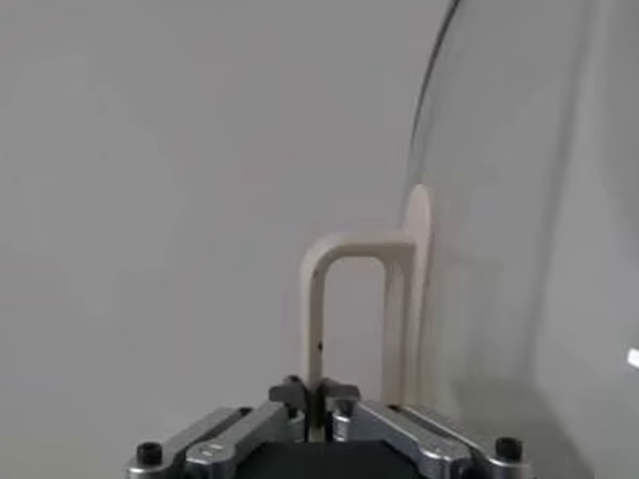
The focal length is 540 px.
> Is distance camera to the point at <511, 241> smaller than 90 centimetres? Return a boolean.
true
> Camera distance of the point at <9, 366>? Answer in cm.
62.6 centimetres
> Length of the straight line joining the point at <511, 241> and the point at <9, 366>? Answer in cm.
59.7 centimetres
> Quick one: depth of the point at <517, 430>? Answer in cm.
60.1 centimetres
